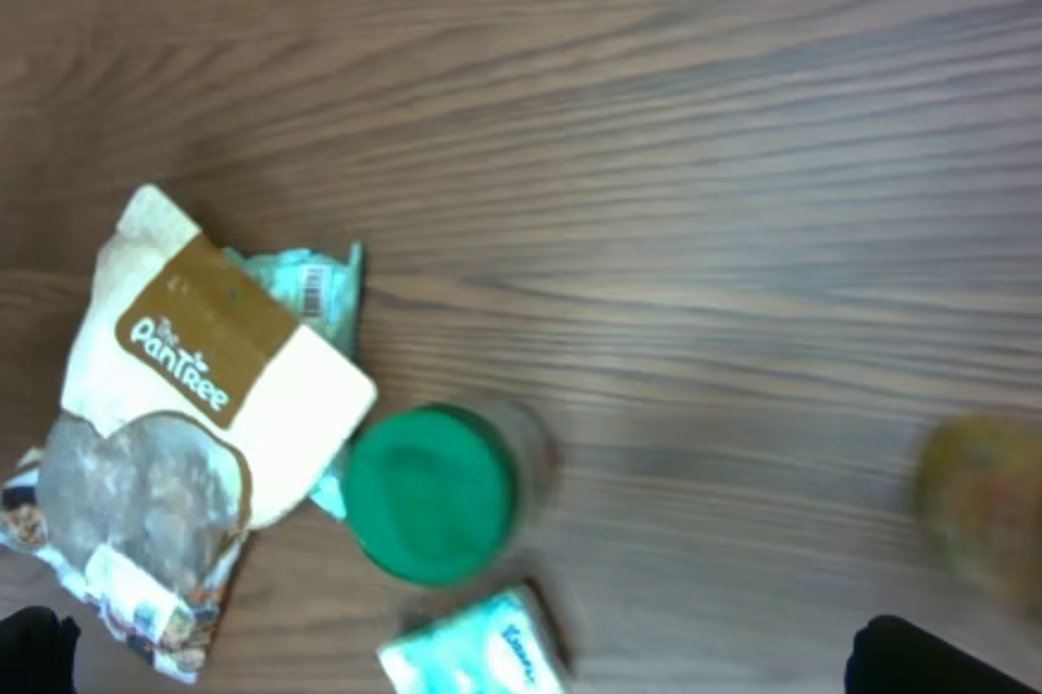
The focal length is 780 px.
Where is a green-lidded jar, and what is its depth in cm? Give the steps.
Pixel: (449, 468)
Edges: (443, 403), (450, 582)
Size in pixels = sqrt((450 - 443)^2 + (582 - 403)^2) = 179 px
True size ≈ 6.6 cm
Distance = focal length * true size / size in pixels = 780 * 6.6 / 179 = 28.8 cm
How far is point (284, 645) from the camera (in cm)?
40.2
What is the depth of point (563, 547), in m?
0.356
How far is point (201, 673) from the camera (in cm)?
41.8
